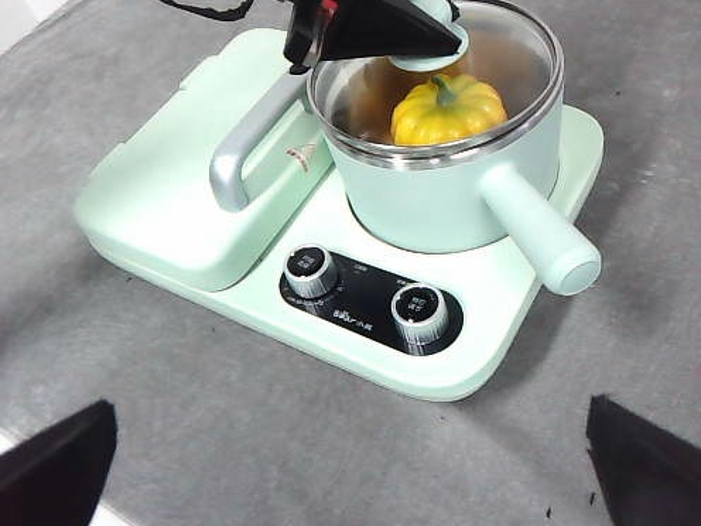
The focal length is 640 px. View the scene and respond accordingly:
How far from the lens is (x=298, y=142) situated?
47.7 cm

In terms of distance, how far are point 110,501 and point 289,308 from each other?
0.588ft

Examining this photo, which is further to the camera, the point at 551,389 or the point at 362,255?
the point at 362,255

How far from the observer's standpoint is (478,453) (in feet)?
1.30

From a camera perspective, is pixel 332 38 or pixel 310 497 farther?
pixel 310 497

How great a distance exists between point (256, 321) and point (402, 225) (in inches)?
4.75

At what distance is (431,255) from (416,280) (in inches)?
0.88

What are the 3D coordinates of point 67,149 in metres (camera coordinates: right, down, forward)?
(-0.313, -0.126, 0.707)

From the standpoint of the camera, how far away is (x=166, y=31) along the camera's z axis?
818mm

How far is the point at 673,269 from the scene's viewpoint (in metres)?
0.44

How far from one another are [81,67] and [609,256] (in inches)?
26.79

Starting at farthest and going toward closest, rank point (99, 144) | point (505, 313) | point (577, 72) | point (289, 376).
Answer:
point (99, 144) → point (577, 72) → point (289, 376) → point (505, 313)

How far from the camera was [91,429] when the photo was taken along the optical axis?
0.368 ft

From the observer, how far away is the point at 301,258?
428mm

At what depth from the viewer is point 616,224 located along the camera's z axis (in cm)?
47.7

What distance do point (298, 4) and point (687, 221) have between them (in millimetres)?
315

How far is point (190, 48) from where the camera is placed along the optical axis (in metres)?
0.78

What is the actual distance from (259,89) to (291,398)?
256 mm

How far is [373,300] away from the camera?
0.41 metres

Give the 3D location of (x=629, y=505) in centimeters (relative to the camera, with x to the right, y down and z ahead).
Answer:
(4.6, 4.0, 10.6)

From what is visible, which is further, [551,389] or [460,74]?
[460,74]

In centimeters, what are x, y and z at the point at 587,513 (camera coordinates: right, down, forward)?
(13.3, 14.2, 36.0)

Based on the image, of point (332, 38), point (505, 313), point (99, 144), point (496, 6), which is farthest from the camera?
point (99, 144)
